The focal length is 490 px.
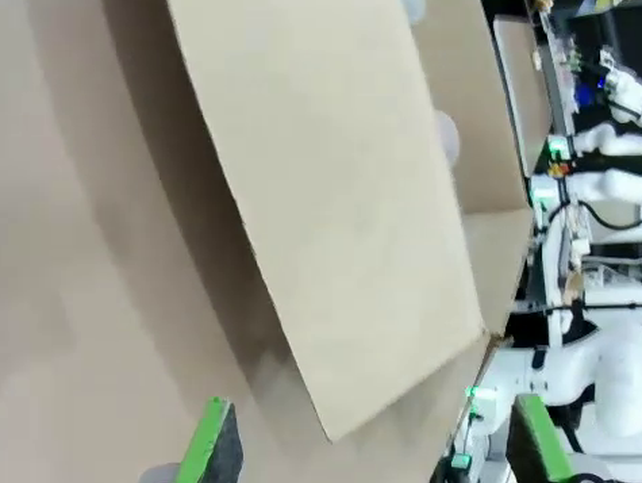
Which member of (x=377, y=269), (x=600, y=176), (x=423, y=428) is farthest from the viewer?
(x=600, y=176)

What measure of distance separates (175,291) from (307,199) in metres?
0.08

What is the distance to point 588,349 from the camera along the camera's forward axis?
829 millimetres

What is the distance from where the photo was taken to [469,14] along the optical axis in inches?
17.73

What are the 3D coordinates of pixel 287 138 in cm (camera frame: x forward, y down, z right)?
(21.6, -4.6, -1.5)

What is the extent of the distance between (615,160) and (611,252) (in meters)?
2.99

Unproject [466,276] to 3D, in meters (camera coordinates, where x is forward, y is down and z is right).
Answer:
(0.283, 0.020, 0.087)

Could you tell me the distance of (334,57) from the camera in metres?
0.22

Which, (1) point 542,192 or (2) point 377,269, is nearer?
(2) point 377,269

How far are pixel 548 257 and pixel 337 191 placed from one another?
2.09 meters

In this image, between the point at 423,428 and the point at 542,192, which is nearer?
the point at 423,428

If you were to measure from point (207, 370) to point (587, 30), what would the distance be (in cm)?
465.8

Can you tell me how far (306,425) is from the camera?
0.30 m

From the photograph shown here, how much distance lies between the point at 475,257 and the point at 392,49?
236mm

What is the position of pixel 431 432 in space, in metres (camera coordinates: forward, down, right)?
(0.473, 0.198, 0.114)

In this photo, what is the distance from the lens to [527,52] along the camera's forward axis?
2.23 meters

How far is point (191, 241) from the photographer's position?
0.24m

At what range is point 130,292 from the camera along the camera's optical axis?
0.21 meters

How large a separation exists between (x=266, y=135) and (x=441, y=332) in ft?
0.50

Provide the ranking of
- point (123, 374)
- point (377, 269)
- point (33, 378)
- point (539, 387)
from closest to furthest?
point (33, 378)
point (123, 374)
point (377, 269)
point (539, 387)

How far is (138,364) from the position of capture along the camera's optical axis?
0.686 ft

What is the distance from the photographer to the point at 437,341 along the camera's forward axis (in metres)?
0.28

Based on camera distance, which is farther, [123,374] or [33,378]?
[123,374]
